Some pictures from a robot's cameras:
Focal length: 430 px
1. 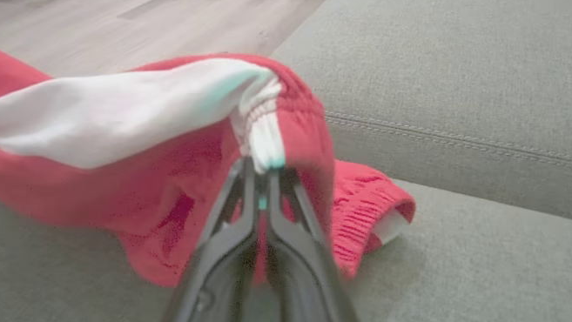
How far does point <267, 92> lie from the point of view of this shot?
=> Approximately 10.8 centimeters
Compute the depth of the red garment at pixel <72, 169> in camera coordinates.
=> Approximately 13.5 centimeters
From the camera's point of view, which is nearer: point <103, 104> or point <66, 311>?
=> Point <103, 104>
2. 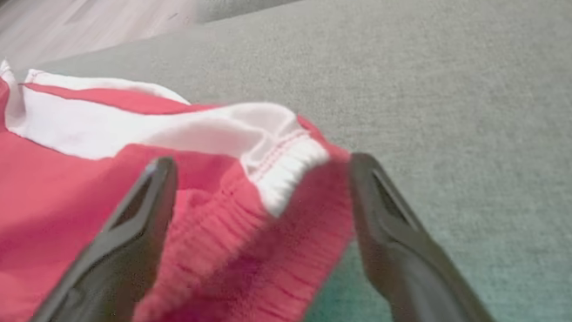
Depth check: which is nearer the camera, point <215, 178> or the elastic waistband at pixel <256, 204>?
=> The elastic waistband at pixel <256, 204>
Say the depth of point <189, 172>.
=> Approximately 13.9 centimeters
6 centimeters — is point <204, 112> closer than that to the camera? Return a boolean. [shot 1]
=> False
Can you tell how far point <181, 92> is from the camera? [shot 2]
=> Approximately 24.1 centimeters
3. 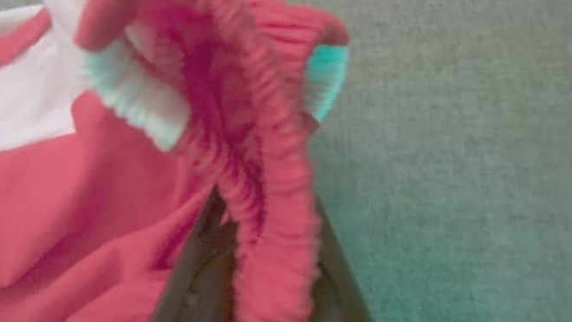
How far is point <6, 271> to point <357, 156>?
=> Approximately 11.8 centimeters
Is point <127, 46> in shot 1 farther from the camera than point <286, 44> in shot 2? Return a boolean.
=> True
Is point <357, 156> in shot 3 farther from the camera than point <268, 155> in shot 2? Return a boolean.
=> True
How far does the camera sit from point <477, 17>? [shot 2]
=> Approximately 21.9 centimeters
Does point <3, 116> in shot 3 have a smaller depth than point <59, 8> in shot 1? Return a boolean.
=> True
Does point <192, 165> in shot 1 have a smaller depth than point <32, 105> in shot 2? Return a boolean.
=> True
